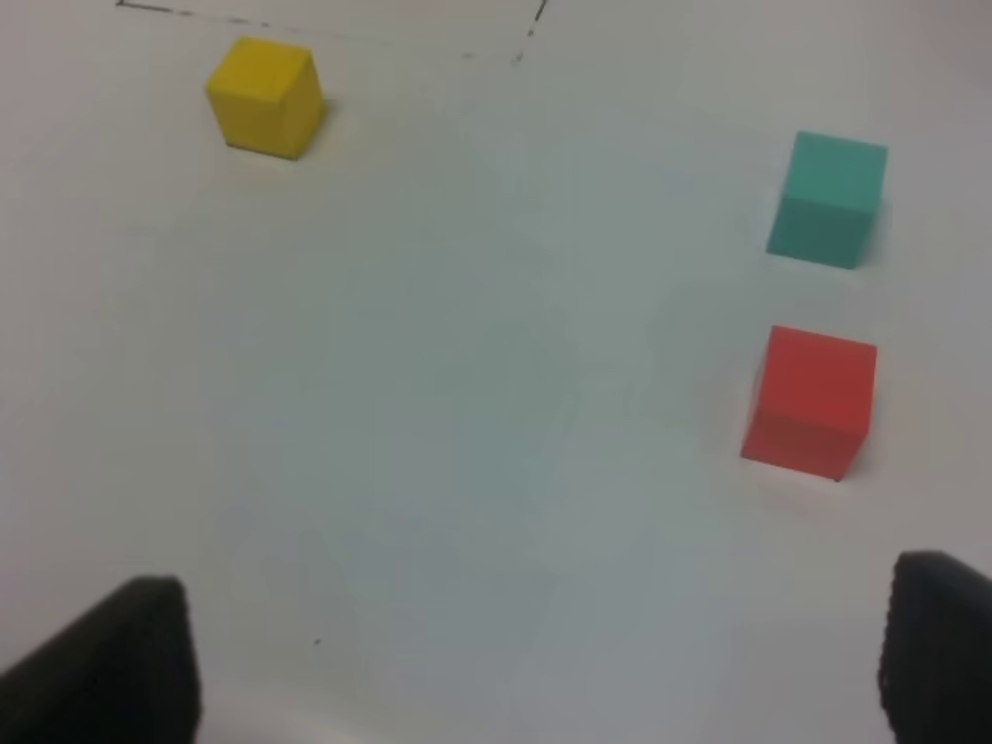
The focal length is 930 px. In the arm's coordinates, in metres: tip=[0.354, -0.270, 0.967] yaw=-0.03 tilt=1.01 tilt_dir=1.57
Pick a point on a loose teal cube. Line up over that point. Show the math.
Loose teal cube: at (831, 196)
Going straight down, the gripper lands: below the picture
Error right in the picture ≈ 0.134 m
Error up in the picture ≈ 0.254 m
Picture right, in the arm's axes = (cos(yaw), sin(yaw)) = (cos(-0.03), sin(-0.03)) = (1.000, -0.030)
Picture up, in the arm's axes = (-sin(yaw), cos(yaw)) = (0.030, 1.000)
Move = error right × picture right + error up × picture up = 0.134 × (1.000, -0.030) + 0.254 × (0.030, 1.000) = (0.142, 0.250) m
Target = tip + move = (0.354, -0.270) + (0.142, 0.250) = (0.496, -0.020) m
Length of the move = √(0.142² + 0.250²) = 0.288 m
Lined up already (within 0.02 m)? 0.288 ≥ 0.02, so no
